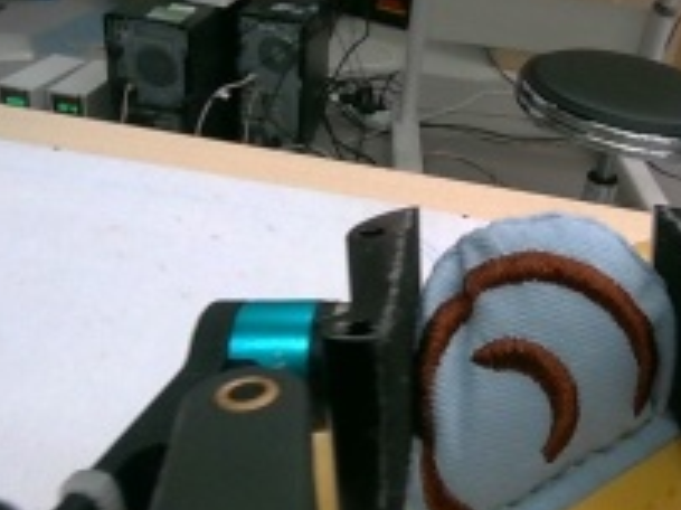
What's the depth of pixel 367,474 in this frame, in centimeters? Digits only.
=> 7.7
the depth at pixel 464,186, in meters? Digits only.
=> 0.401
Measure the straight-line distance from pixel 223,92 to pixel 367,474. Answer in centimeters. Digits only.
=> 158.9
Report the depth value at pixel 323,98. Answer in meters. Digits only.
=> 1.879
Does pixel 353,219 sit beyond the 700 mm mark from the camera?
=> no
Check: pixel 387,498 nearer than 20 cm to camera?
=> yes
